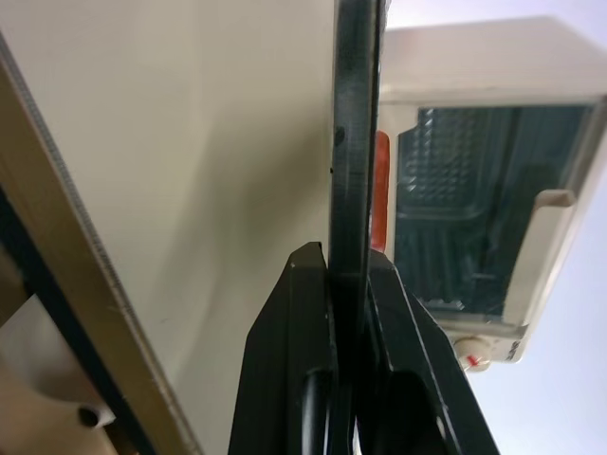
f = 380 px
Query: What's the z-distance of the spot at 110,227 from the camera in millimetres? Answer in JSON.
Result: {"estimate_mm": 90}
Query: From the camera, how far is the spot at 269,318 in millimetres? Answer in JSON.
Result: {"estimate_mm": 69}
Query: Tell me how far into the scene the spot at 323,336 sits, measured from the camera. [millimetres] Answer in JSON.
Result: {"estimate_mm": 61}
Query: How far apart, point to point, are the spot at 339,50 and the spot at 321,336 in millimetres? Answer in JSON.
Result: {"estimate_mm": 48}
Query: So how far away from us is the spot at 362,131 in this picture in millimetres? Answer in JSON.
Result: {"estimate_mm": 62}
